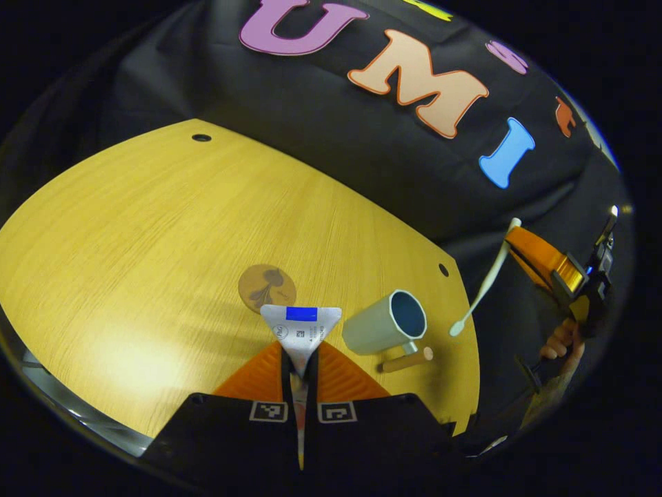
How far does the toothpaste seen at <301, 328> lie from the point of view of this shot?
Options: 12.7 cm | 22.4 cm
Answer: 12.7 cm
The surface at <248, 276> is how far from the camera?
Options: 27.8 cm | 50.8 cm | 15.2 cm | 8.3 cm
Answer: 27.8 cm
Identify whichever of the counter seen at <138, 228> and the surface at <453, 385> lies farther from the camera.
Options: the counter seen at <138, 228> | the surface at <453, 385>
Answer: the surface at <453, 385>
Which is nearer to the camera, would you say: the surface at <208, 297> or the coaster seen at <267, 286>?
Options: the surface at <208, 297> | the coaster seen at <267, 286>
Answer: the surface at <208, 297>
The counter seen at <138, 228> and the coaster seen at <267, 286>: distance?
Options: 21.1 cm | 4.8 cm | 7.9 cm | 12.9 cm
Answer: 21.1 cm
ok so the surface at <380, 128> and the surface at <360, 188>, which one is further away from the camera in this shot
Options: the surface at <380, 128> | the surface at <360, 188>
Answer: the surface at <360, 188>
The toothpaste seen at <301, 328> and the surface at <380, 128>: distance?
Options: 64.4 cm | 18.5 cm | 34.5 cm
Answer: 64.4 cm
